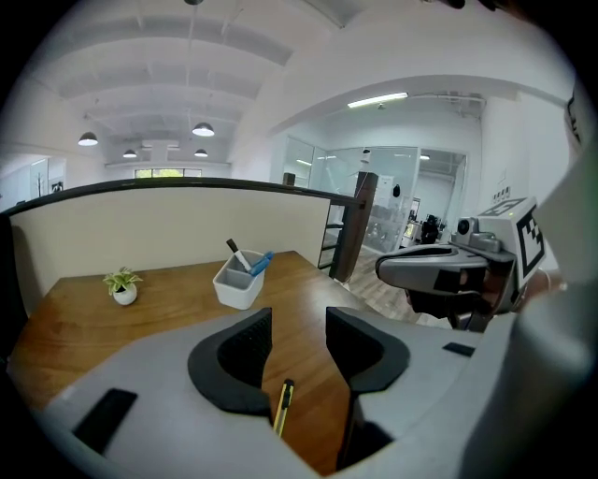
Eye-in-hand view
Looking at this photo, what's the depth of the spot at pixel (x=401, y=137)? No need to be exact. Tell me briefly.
2.12 meters or so.
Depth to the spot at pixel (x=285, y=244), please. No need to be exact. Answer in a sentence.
That's 0.65 meters.
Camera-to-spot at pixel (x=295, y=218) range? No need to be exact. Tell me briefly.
0.65 meters.
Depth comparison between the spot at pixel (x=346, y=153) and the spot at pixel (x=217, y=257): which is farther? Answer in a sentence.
It's the spot at pixel (x=346, y=153).
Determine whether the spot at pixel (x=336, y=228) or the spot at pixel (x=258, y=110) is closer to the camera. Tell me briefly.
Closer: the spot at pixel (x=336, y=228)
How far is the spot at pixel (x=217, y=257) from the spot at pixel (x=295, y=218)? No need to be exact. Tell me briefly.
Somewhere around 0.37 meters.
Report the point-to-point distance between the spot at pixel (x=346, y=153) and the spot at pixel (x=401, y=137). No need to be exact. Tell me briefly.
About 1.41 meters.
